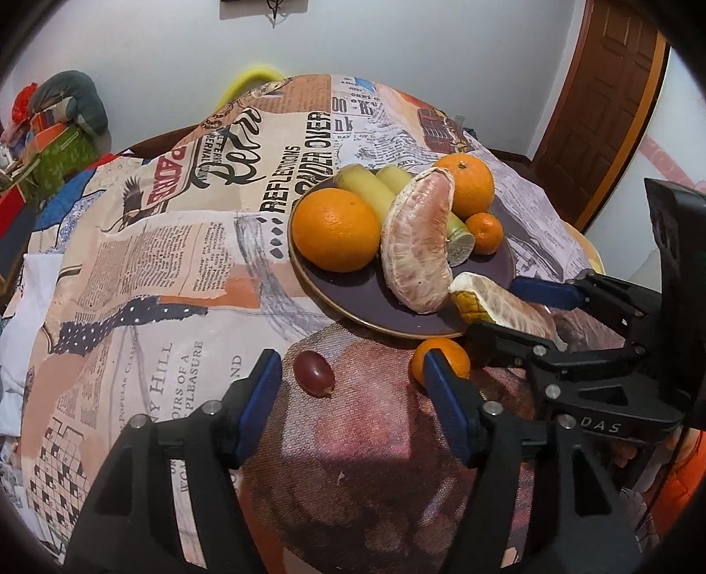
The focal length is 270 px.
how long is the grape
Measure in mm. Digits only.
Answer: 29
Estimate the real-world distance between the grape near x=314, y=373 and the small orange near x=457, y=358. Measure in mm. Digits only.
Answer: 78
